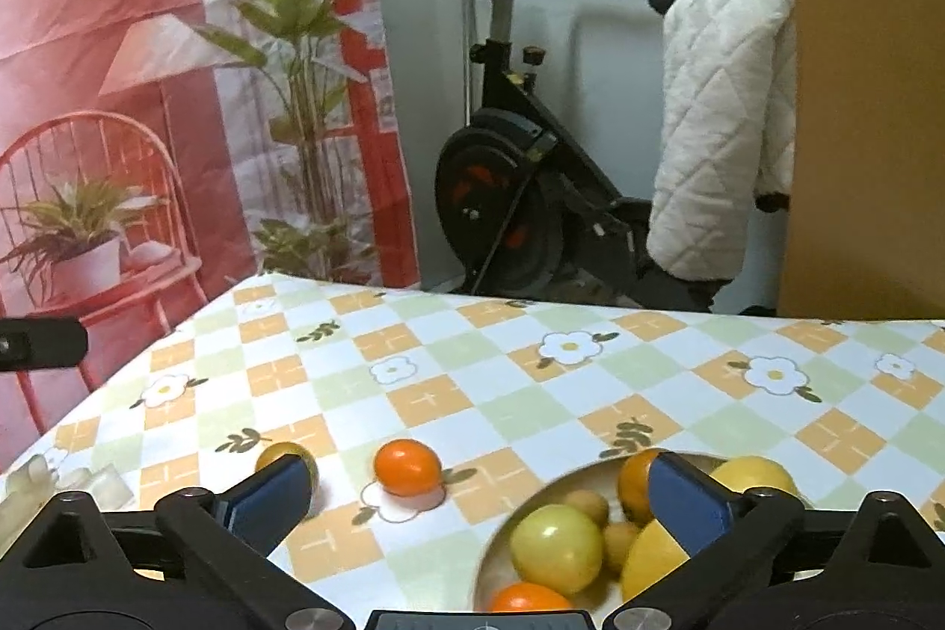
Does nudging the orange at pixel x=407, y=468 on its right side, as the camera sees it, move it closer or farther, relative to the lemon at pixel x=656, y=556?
Farther

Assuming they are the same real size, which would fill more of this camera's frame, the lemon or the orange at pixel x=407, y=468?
The lemon

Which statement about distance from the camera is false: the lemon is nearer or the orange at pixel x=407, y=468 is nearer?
The orange is nearer

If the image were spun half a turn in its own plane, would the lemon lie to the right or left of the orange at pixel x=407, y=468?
Left

